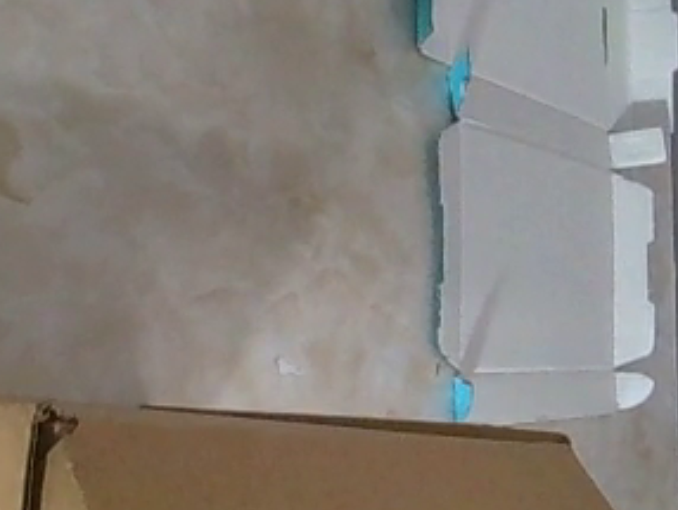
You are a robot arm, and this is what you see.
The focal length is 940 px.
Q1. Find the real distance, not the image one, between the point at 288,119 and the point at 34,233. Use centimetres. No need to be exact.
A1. 14

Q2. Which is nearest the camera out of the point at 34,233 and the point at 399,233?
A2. point at 34,233

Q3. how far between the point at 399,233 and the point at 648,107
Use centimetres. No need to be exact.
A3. 30

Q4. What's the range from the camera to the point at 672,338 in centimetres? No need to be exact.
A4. 72

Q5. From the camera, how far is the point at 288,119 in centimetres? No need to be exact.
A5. 39

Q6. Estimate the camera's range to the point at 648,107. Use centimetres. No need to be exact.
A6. 67

